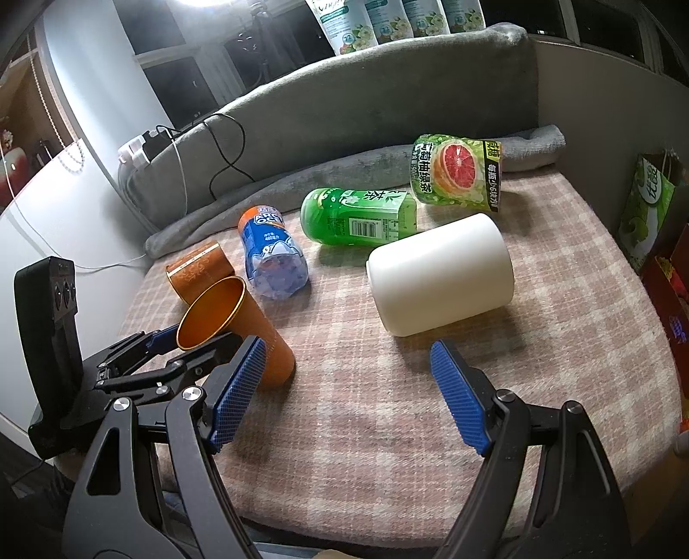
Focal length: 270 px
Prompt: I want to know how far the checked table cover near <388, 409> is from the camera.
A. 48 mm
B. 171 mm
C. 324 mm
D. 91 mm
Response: B

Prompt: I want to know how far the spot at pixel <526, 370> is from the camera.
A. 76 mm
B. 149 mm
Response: B

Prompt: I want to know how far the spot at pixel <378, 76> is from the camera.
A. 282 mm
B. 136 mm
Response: A

